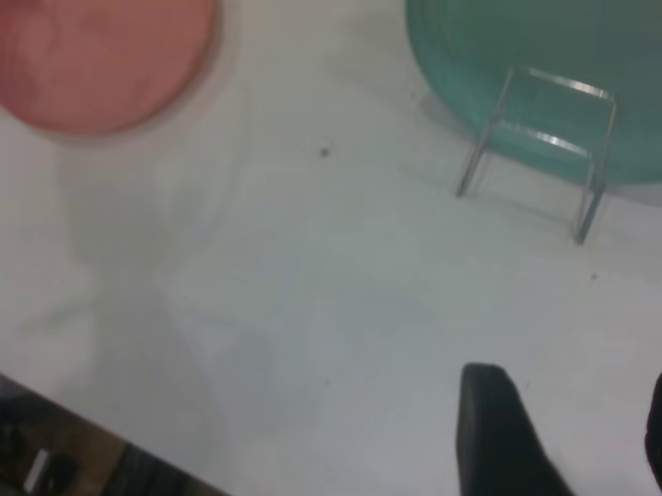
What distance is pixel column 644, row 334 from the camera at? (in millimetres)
388 mm

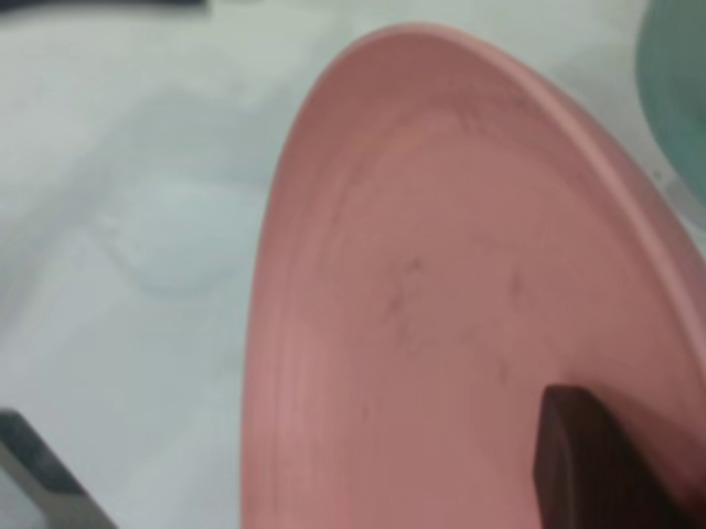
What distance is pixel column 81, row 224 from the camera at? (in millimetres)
484 mm

